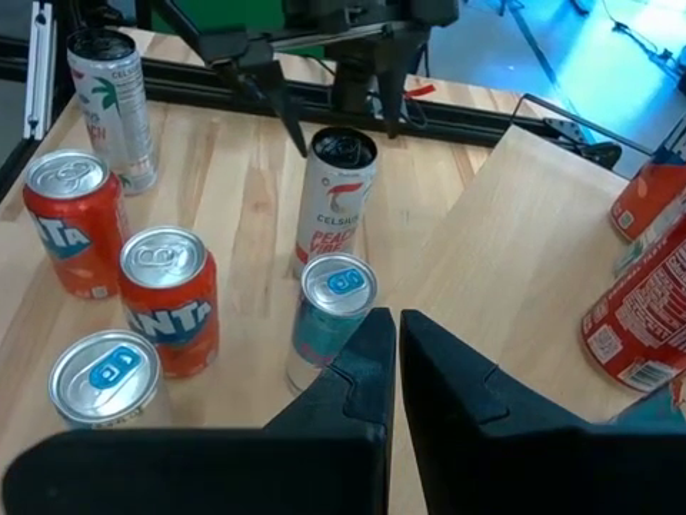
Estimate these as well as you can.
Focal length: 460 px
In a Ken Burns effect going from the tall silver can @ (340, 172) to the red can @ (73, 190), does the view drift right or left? Left
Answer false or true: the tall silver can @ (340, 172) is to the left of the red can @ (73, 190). False
